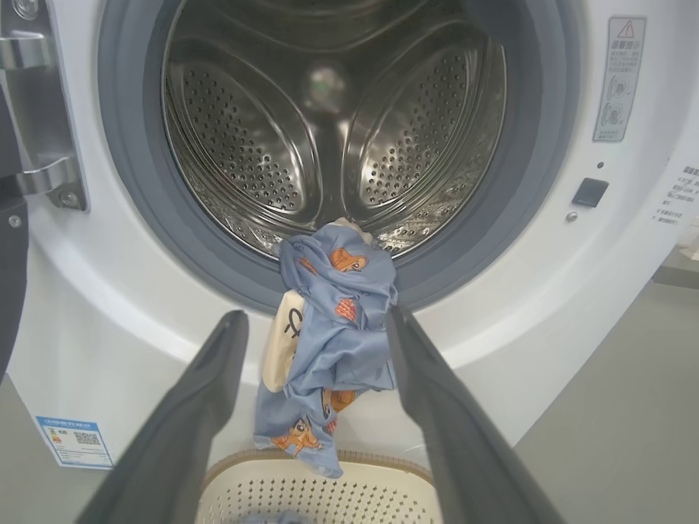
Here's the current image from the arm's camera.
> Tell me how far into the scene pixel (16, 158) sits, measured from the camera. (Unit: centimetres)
Pixel (16, 158) sits about 20.4cm away.
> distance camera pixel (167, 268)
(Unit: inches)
Approximately 11.6in.
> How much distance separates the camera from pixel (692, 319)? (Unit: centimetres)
Approximately 128.9cm.
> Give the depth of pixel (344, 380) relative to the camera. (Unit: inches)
Its depth is about 11.1in.
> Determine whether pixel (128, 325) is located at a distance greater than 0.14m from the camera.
yep
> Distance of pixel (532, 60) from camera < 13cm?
nope
